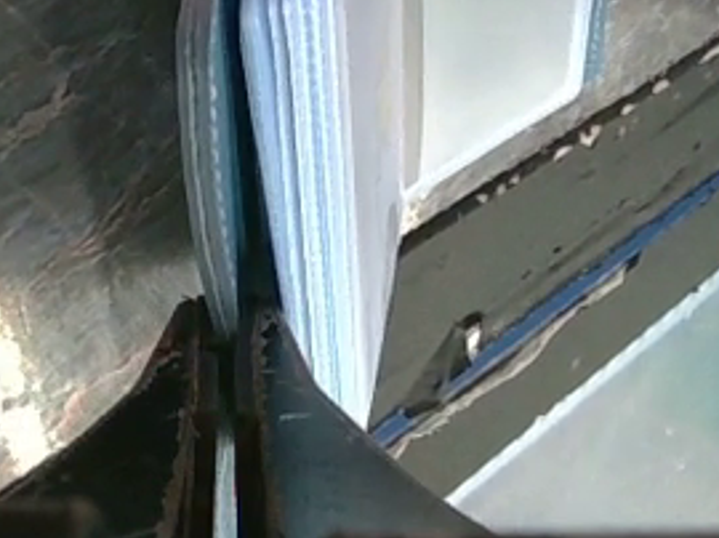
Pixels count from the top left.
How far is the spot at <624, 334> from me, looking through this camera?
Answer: 37.4 cm
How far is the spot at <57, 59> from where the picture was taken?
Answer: 14.9 cm
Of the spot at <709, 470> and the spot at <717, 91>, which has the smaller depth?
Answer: The spot at <717, 91>
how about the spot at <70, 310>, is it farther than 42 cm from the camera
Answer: No
